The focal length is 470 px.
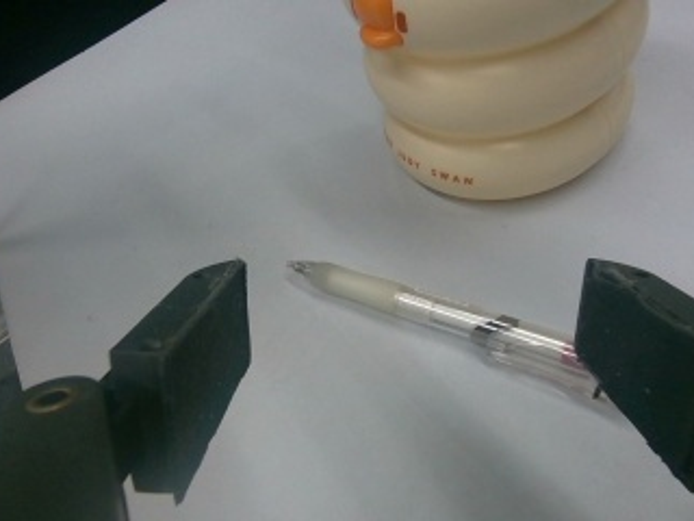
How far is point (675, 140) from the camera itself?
182 mm

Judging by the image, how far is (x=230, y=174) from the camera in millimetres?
261

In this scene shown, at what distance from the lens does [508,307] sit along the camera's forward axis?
0.163 meters

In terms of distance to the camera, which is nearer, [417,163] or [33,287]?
[417,163]

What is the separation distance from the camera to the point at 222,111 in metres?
0.303

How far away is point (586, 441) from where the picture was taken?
131mm

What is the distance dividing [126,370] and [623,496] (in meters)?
0.126

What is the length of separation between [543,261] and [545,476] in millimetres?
74

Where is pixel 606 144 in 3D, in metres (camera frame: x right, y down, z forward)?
(0.097, -0.044, 0.171)

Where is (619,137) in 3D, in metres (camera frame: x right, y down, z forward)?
(0.114, -0.052, 0.192)

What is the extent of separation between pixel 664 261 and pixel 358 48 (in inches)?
8.74

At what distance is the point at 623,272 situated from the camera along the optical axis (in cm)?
8.5

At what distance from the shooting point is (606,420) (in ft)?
0.434

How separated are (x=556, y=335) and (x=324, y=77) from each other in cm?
21.7

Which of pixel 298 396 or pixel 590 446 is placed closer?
pixel 590 446

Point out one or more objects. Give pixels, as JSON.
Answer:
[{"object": "clear pen", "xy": [432, 315]}]

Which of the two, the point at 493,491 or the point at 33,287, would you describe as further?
the point at 33,287

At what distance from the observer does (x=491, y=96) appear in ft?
0.482
